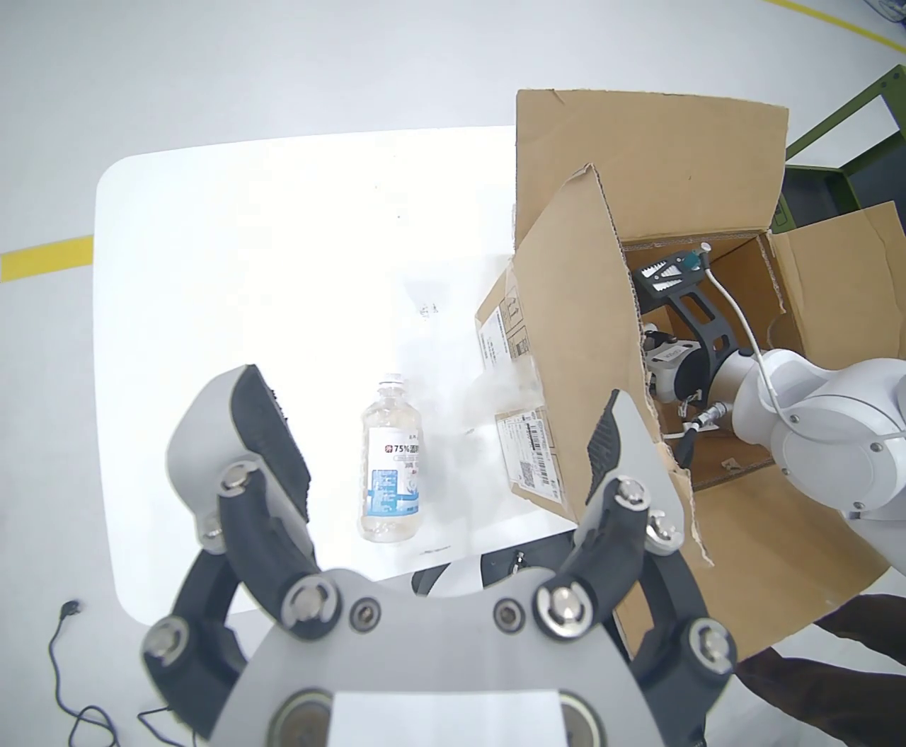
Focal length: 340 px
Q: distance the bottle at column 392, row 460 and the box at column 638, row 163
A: ~35.8 cm
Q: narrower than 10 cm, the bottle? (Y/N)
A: Y
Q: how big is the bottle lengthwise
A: ~18.4 cm
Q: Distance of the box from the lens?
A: ~28.0 cm
